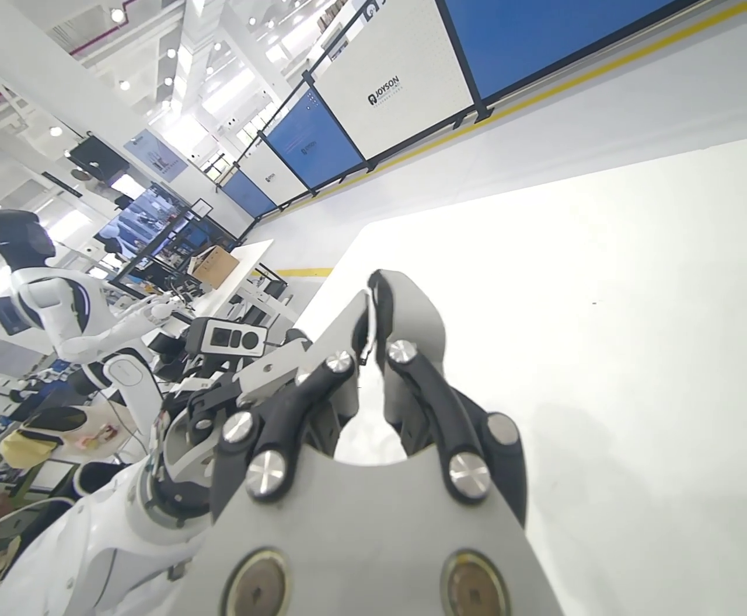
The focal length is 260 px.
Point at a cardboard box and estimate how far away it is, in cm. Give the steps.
Pixel: (213, 263)
Opposite edges: (199, 280), (223, 249)
Size in the image = √((223 − 199)² + (280 − 249)²) = 39 px
Physical size ≈ 22.3 cm
Distance from the camera = focal length × physical size ÷ size in the image = 260 × 22.3 ÷ 39 = 148.7 cm
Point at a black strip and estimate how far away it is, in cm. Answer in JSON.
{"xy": [483, 112], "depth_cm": 218.0}
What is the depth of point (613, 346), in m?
0.244
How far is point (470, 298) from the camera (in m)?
0.370
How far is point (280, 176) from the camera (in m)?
3.865
